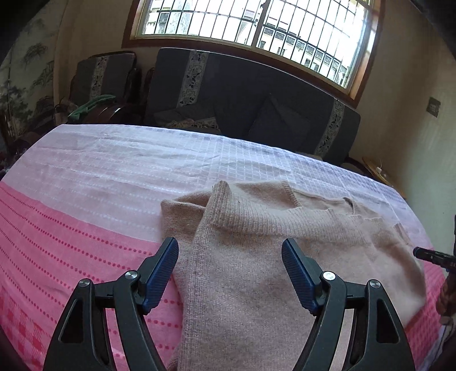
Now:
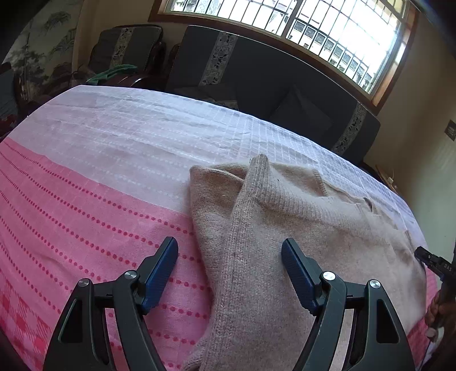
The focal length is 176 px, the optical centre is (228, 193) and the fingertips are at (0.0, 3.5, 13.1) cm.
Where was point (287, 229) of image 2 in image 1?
[247, 247]
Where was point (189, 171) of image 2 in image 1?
[160, 205]
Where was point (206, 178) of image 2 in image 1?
[173, 211]
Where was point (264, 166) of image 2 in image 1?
[223, 192]
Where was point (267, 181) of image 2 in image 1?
[226, 206]
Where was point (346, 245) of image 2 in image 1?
[314, 253]
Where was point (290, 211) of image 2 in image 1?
[250, 230]
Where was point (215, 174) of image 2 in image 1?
[179, 207]
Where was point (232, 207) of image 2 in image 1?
[194, 234]
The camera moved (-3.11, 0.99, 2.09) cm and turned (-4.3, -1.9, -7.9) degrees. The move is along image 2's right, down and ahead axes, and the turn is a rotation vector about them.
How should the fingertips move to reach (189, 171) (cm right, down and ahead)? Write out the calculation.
In image 1: (160, 205)
Lens distortion: too large to triangulate
Depth: about 16.0 cm
Right of the camera = (x - centre x) * depth / focal length = (189 - 228) * 16.0 / 176 = -3.5 cm
Down from the camera = (y - centre y) * depth / focal length = (171 - 193) * 16.0 / 176 = -2.0 cm
Offset = (right, down, depth) - fingertips = (-3.5, -2.0, 16.0) - (0.0, 3.5, 13.1) = (-3.5, -5.5, 2.9) cm
Between the fingers? no
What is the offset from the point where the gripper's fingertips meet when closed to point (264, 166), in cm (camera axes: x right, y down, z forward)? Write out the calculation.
In image 1: (223, 192)
Lens distortion: small
Corrected for the turn = (223, 192) rotated by (4.3, 1.9, 7.9) degrees = (230, 179)
Parallax in x = 230 - 264 = -34 px
Pixels from centre = 230 - 228 = 2 px
Depth = (focal length * move right - pixels from centre * move ahead) / parallax = (176 * (-3.11) - 2 * 2.09) / (-34) = (-547.36 - 4.18) / (-34) = -551.54 / (-34) = 16.2 cm
Right of the camera = (x - centre x) * depth / focal length = (264 - 228) * 16.2 / 176 = 3.3 cm
Down from the camera = (y - centre y) * depth / focal length = (166 - 193) * 16.2 / 176 = -2.5 cm
Offset = (right, down, depth) - fingertips = (3.3, -2.5, 16.2) - (0.0, 3.5, 13.1) = (3.3, -6.0, 3.1) cm
Between the fingers? no
